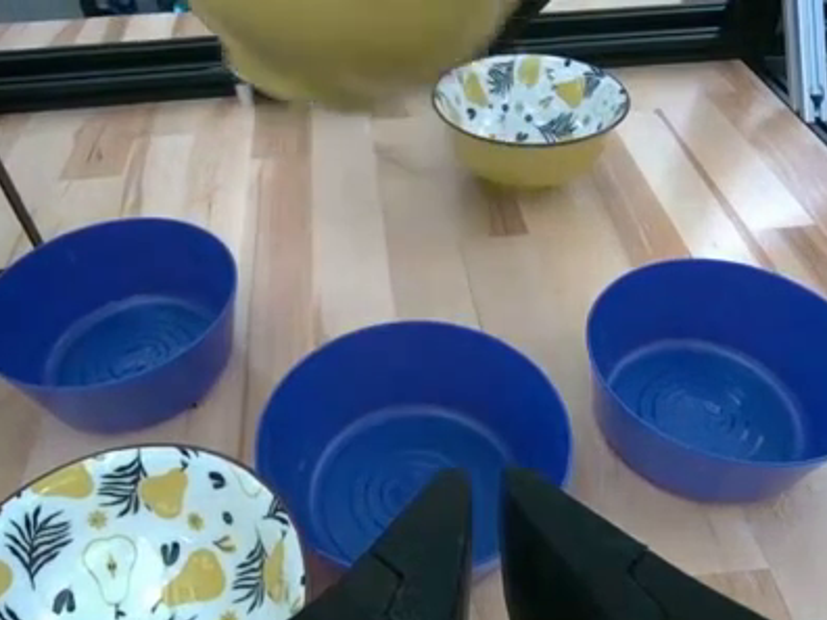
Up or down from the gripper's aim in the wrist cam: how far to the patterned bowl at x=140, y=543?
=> 0.094 m down.
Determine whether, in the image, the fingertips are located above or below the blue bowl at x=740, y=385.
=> Below.
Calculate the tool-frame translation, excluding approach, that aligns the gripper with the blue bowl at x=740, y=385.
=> 0.147 m to the right and 0.062 m down.
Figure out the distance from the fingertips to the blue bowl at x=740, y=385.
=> 0.275 m.
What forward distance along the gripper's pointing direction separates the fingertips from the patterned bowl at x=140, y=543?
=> 0.130 m.
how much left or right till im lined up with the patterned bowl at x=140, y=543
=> 0.123 m to the left.
